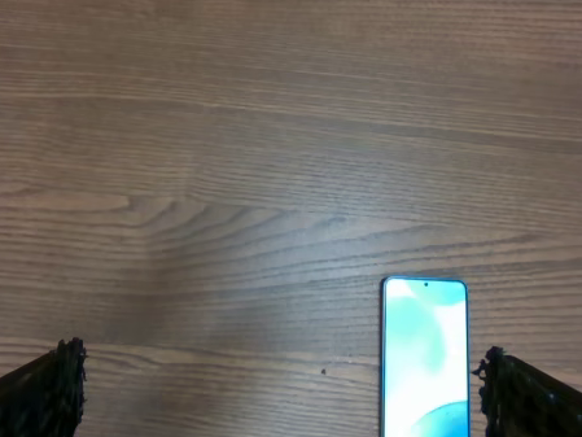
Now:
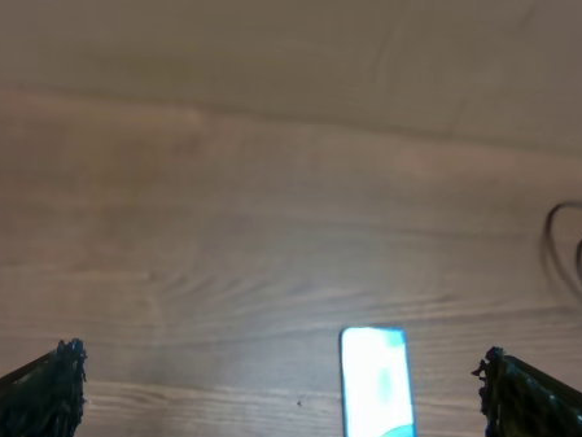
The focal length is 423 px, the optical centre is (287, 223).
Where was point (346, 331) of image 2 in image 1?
[390, 281]
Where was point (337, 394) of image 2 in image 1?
[373, 360]
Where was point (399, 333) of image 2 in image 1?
[460, 287]
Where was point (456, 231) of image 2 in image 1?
[550, 142]
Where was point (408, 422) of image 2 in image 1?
[462, 397]
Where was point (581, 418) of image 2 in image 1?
on the gripper
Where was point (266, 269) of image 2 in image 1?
[285, 193]
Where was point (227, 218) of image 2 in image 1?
[231, 119]
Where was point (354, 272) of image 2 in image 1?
[405, 200]
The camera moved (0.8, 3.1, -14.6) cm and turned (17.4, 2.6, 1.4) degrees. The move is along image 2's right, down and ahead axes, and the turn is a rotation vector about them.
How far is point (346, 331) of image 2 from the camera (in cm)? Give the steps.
Same point in image 1: (390, 281)
Lens distortion: small
Corrected for the turn = (390, 281) rotated by (-17.4, -2.6, -1.4) degrees = (381, 418)
Parallax in y = 418 − 331 = 87 px
Pixels from centre = 418 − 223 = 195 px
Depth = (focal length × move down − pixels from centre × move ahead) ÷ parallax = (423 × 3.1 − 195 × (-14.6)) ÷ 87 = (1311.3 − (-2847)) ÷ 87 = 4158.3 ÷ 87 = 47.8 cm
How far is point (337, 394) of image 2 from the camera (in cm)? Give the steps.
Same point in image 1: (373, 360)
Lens distortion: small
Corrected for the turn = (373, 360) rotated by (-17.4, -2.6, -1.4) degrees = (371, 518)
Parallax in y = 518 − 394 = 124 px
Pixels from centre = 518 − 223 = 295 px
Depth = (focal length × move down − pixels from centre × move ahead) ÷ parallax = (423 × 3.1 − 295 × (-14.6)) ÷ 124 = (1311.3 − (-4307)) ÷ 124 = 5618.3 ÷ 124 = 45.3 cm
